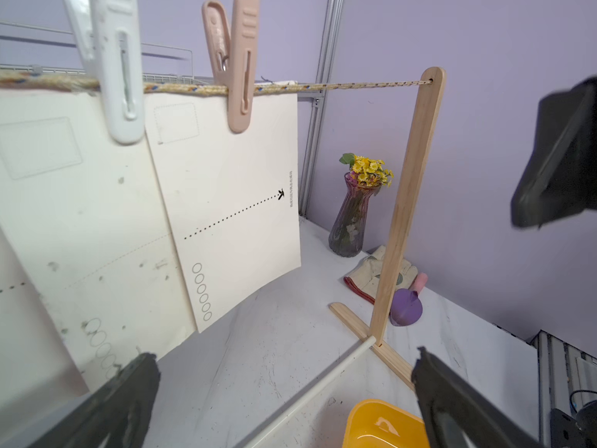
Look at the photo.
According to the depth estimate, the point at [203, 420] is 15.1 inches from the camera.
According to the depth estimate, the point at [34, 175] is 3.8 inches from the camera.
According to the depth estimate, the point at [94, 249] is 4.7 inches from the camera.
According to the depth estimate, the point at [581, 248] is 21.6 inches from the camera.
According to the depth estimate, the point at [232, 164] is 6.3 inches from the camera.
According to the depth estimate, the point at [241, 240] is 7.2 inches from the camera.
